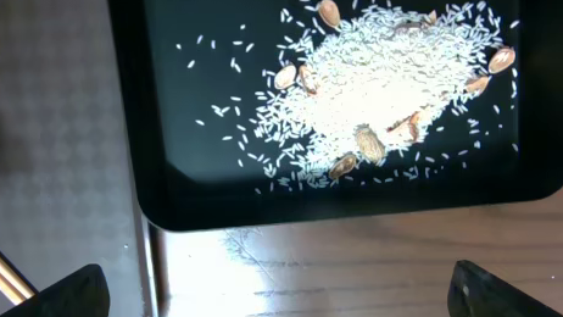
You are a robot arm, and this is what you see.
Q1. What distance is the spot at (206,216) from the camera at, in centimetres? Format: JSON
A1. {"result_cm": 27.1}

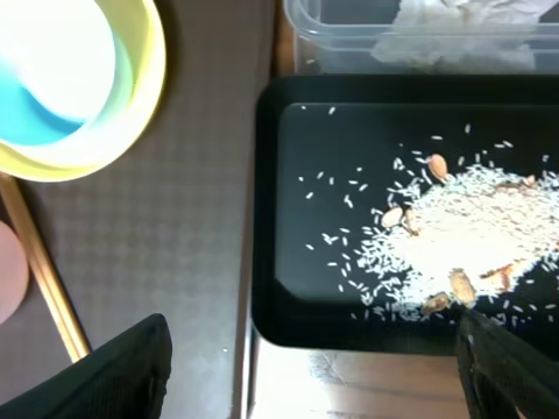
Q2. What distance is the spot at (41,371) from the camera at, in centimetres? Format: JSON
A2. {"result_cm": 33.2}

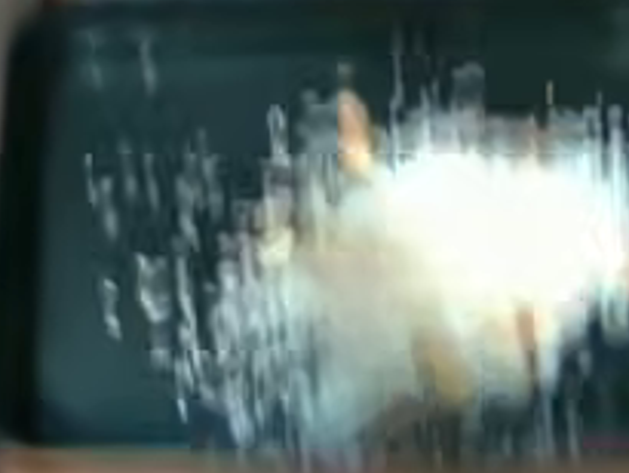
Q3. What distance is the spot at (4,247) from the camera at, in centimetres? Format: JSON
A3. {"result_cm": 34.7}

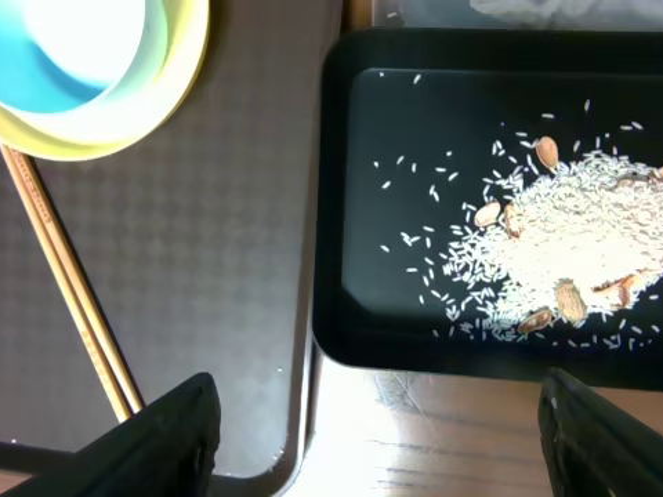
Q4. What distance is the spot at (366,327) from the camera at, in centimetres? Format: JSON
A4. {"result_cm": 29.1}

